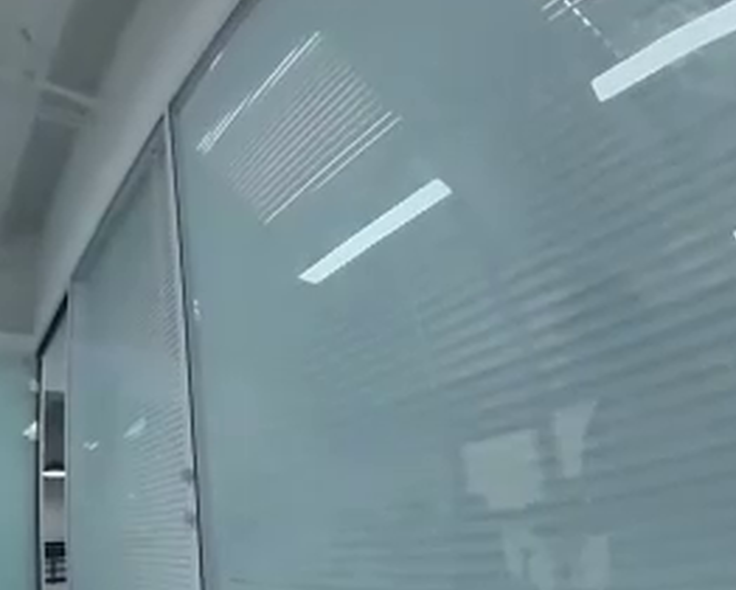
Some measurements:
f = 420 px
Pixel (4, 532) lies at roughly 1.482 m from the camera.
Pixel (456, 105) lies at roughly 0.642 m from the camera.
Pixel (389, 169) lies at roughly 0.693 m from the camera.
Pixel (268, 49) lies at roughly 1.003 m from the camera.
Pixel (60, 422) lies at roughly 2.077 m from the camera.
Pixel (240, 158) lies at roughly 0.974 m from the camera.
